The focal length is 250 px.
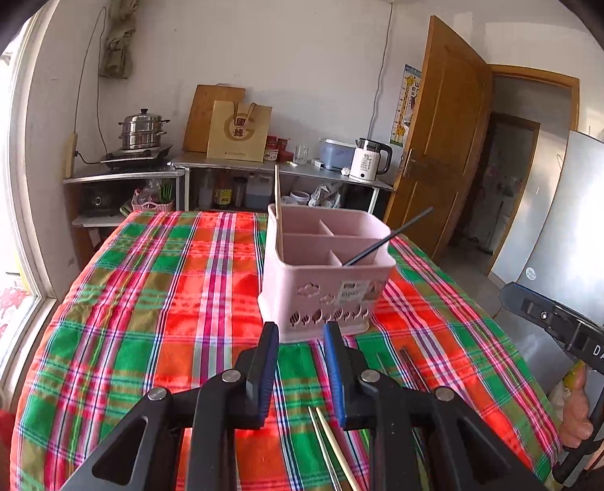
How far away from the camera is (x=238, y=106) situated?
3.575 ft

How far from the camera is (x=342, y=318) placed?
30.0 cm

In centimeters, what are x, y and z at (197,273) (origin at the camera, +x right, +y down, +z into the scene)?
(-16.4, 4.2, 36.2)

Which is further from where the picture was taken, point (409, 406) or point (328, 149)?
point (328, 149)

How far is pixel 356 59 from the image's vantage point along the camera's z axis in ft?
4.270

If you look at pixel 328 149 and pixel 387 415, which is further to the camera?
pixel 328 149

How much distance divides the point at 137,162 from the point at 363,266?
1162 mm

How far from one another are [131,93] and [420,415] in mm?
1811

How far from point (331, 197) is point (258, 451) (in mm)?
1549

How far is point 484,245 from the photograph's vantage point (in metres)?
3.154

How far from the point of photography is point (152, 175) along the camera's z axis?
37.23 inches

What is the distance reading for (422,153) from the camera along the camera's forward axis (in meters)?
1.279

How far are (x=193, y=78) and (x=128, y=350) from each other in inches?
61.76

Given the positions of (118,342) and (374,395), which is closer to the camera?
(374,395)

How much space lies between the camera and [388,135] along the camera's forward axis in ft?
5.335

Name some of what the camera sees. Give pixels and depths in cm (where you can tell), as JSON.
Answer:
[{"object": "pale wooden chopstick", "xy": [278, 209]}, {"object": "pink plastic divided utensil caddy", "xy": [326, 273], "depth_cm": 25.1}]

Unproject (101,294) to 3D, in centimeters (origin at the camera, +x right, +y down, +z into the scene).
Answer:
(-29.1, 6.3, 26.5)

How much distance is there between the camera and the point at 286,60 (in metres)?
1.241
